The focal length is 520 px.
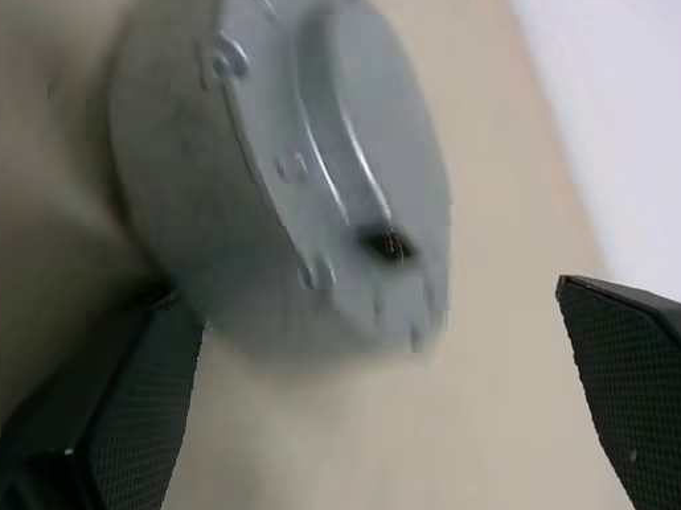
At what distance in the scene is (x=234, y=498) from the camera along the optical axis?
9.2 centimetres

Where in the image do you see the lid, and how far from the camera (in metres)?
(359,155), 0.079 metres

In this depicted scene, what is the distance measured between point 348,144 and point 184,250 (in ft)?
0.098

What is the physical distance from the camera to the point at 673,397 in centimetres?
6.8

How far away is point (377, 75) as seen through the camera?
3.74 inches

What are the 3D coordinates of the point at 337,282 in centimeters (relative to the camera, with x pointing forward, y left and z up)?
(7.8, 0.0, -0.4)

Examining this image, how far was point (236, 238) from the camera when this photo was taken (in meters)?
0.075

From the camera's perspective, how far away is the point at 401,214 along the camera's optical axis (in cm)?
8.7

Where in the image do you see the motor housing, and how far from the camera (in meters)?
[195,208], 0.076 meters

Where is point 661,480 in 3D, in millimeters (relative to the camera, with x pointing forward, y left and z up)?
(71, -44, -31)

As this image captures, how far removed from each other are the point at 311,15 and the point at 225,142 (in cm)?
3.3

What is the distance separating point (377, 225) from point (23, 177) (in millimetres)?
54

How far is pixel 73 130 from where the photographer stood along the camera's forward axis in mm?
85

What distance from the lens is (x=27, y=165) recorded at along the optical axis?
0.258 feet

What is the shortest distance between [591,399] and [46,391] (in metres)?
0.085

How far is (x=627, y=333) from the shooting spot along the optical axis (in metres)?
0.078
